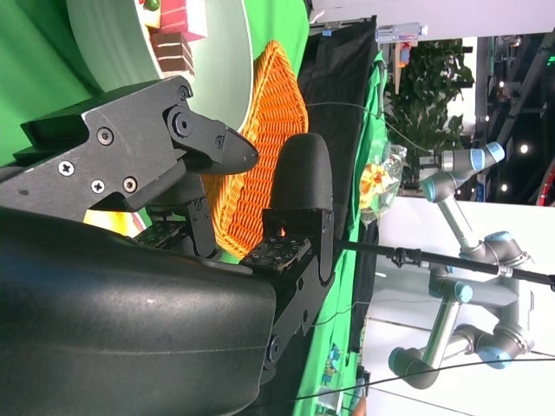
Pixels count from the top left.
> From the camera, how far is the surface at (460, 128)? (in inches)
153.6 inches.
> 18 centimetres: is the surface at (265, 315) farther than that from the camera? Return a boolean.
False
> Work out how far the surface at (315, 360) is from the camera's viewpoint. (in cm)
83.1 centimetres.
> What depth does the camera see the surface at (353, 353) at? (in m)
1.218 metres.
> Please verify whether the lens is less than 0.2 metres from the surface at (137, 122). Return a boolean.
True
